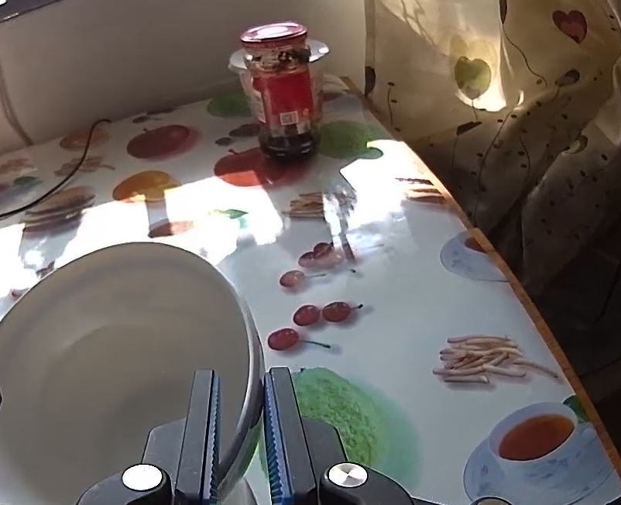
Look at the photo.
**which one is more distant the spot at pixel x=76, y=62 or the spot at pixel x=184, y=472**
the spot at pixel x=76, y=62

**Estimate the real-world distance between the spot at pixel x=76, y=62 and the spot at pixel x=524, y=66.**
60.0 cm

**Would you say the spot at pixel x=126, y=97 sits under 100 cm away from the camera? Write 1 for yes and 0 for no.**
1

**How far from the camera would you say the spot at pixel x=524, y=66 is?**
51.0 cm

